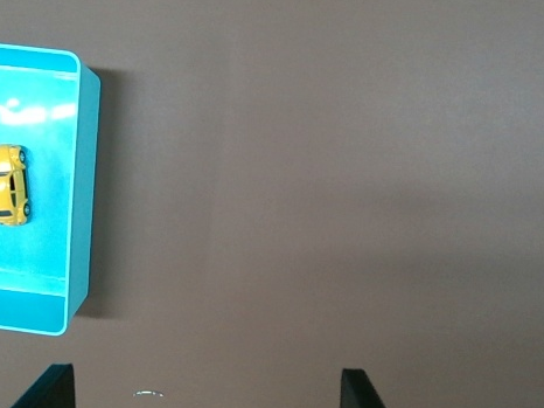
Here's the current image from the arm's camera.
Q: 0.3 meters: is point <326, 50> farther than that from the camera? (yes/no)
A: yes
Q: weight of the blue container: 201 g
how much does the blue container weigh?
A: 201 g
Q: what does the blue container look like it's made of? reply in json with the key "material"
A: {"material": "plastic"}
Q: distance camera the bin at <83, 206>
[m] A rough figure will do. Digits only.
A: 0.54
Q: what depth is the car at <6, 182> at
[m] A rough figure will do. Digits only.
A: 0.54
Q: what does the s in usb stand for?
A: serial
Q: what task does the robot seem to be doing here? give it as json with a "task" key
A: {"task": "moving a toy into or out of a container"}
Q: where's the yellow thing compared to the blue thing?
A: the yellow toy car is in the blue bin.
